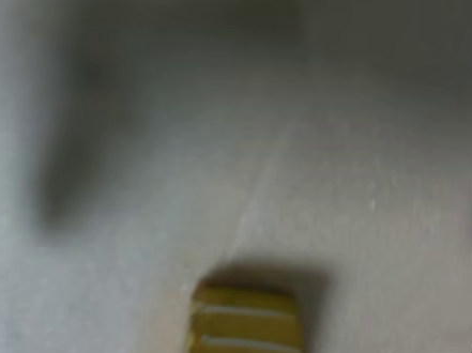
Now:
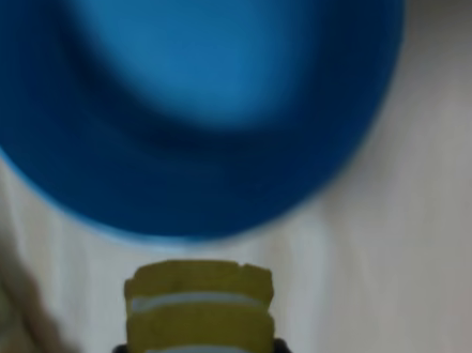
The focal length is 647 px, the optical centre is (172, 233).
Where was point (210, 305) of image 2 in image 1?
moved
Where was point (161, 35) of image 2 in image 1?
out of view
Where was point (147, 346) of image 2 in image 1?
on the gripper
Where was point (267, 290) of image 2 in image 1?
on the gripper
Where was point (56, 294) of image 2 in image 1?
out of view
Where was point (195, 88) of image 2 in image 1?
out of view
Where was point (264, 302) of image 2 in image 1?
on the gripper
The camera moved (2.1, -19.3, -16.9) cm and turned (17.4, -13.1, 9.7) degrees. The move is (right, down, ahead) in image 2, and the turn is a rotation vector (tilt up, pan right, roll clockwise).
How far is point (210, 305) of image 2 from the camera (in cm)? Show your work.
In image 1: it moved, so can't triangulate
Depth ≈ 9.9 cm
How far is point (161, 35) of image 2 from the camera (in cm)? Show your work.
In image 1: out of view, so can't triangulate
Depth ≈ 21.3 cm
